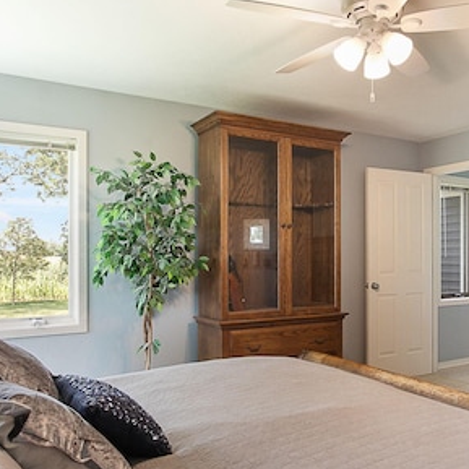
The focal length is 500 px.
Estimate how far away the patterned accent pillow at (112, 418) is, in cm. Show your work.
Edges: (65, 374), (160, 457)
Actual size ≈ 33.4 cm
Apparent size = √((160 - 65)² + (457 - 374)²) = 126 px
Depth = focal length · actual size / apparent size = 500 · 33.4 / 126 = 132.5 cm
